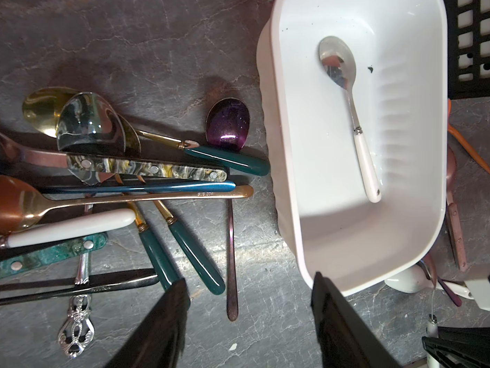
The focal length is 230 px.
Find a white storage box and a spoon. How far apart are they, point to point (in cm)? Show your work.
White storage box: pixel (368, 0), depth ≈ 21.8 cm
Spoon: pixel (335, 55), depth ≈ 23.3 cm
Difference in the image plane ≈ 4.9 cm
Depth difference = 23.3 - 21.8 = 1.5 cm
Straight-line distance = sqrt(difference in the image plane^2 + depth difference^2) = sqrt(4.9^2 + 1.5^2) = 5.1 cm
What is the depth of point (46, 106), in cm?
14.7
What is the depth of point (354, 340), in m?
0.063
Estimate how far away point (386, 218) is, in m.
0.275
